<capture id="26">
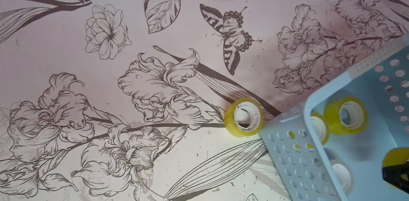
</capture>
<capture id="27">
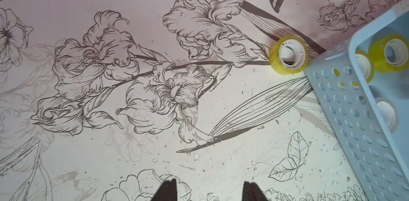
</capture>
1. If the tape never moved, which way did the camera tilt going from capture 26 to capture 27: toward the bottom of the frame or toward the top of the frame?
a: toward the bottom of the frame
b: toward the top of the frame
a
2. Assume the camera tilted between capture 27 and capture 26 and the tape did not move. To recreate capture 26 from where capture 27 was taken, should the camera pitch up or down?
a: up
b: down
a
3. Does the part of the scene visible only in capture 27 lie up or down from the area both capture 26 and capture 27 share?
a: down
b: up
a
